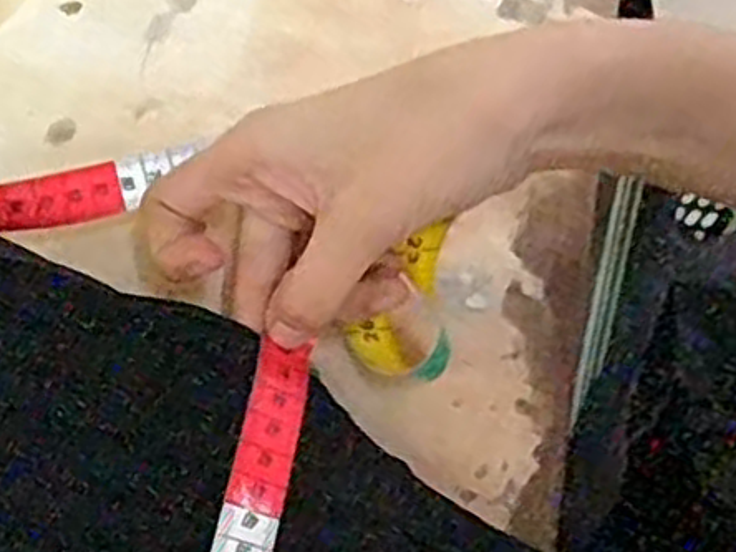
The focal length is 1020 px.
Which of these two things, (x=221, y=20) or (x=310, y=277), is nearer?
(x=310, y=277)

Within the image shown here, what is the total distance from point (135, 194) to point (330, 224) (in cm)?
8.0

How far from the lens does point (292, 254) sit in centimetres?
33.1

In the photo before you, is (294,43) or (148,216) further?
(294,43)

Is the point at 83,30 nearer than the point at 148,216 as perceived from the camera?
No

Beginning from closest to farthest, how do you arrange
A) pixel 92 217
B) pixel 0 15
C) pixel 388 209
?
pixel 388 209
pixel 92 217
pixel 0 15

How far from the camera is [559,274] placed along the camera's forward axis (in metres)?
0.38

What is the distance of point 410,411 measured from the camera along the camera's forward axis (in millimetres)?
343

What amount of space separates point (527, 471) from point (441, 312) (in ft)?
0.20

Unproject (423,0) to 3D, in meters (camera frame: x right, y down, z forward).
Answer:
(0.019, -0.106, 0.421)

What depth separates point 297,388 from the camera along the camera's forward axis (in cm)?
32.6

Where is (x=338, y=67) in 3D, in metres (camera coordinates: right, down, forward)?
(-0.013, -0.078, 0.400)

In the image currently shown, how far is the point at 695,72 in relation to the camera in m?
0.32

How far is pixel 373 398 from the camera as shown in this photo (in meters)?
0.34

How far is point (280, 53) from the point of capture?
40.0cm

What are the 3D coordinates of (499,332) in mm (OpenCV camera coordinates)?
(43, 20, 363)

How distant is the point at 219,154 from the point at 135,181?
4.7 centimetres

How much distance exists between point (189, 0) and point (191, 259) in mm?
131

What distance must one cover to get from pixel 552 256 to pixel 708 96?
0.254 ft

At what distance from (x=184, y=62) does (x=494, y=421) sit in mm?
175

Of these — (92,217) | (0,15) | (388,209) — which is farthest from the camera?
(0,15)

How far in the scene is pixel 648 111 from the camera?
12.86 inches

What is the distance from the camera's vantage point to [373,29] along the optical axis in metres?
0.41
